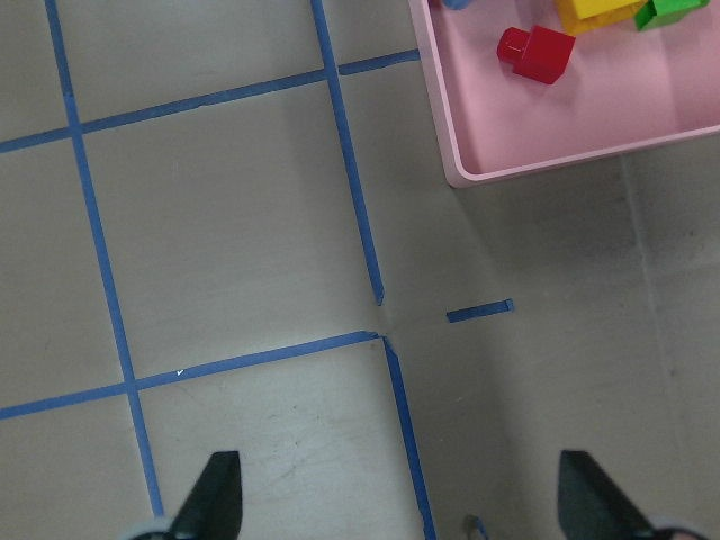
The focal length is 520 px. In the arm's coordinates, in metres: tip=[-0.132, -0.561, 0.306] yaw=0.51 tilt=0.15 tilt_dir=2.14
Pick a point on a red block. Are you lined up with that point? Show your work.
Red block: pixel (538, 53)
Going straight down, the gripper lands at: (383, 347)
Offset right in the picture: about 0.134 m
Offset up in the picture: about 0.249 m
Picture right, in the arm's axes = (cos(yaw), sin(yaw)) = (cos(0.51), sin(0.51)) = (0.873, 0.488)
Picture up, in the arm's axes = (-sin(yaw), cos(yaw)) = (-0.488, 0.873)
Move = offset right * picture right + offset up * picture up = 0.134 * (0.873, 0.488) + 0.249 * (-0.488, 0.873) = (-0.005, 0.283) m
New position = tip + move = (-0.132, -0.561) + (-0.005, 0.283) = (-0.137, -0.278) m
Distance to move = sqrt((-0.005)^2 + 0.283^2) = 0.283 m
Lined up (within 0.02 m)? 0.283 >= 0.02, so no
